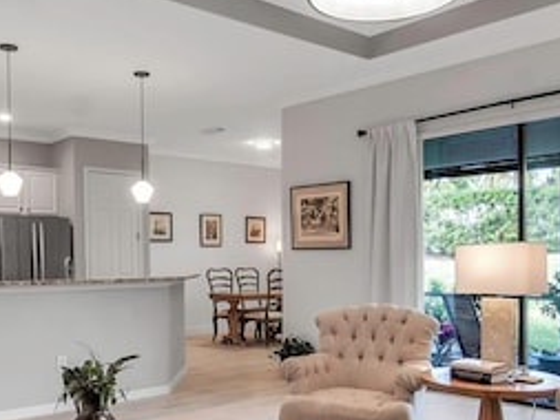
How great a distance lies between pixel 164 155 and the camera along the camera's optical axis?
1036cm

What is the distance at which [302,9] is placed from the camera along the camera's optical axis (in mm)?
5291

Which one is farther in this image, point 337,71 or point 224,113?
point 224,113

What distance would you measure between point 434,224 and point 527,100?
4.41ft

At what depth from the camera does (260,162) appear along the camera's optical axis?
1161 cm

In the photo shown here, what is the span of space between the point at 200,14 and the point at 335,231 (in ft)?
8.62

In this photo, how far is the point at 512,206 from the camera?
555 centimetres

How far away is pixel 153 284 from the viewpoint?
6034 mm

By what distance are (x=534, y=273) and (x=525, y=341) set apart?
7.68 ft

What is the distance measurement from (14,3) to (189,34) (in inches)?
48.9

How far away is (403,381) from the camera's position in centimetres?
360

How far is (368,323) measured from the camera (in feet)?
13.8

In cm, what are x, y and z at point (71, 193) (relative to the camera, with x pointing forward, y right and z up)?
(856, -266, 19)

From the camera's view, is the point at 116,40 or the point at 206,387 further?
the point at 206,387

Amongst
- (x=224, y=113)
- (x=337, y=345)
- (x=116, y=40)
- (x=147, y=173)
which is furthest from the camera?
(x=147, y=173)

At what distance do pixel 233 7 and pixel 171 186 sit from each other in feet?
19.2

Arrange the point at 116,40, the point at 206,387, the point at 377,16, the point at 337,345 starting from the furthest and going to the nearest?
the point at 206,387 > the point at 116,40 > the point at 337,345 > the point at 377,16

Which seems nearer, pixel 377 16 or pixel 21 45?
pixel 377 16

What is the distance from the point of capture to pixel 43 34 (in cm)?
509

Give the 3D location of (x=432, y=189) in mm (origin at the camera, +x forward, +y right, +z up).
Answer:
(6123, 1345, 165)

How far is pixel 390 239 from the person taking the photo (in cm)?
603

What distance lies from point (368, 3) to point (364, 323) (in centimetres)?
210

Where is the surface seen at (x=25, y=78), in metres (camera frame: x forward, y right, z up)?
(6.27, -2.36, 1.19)
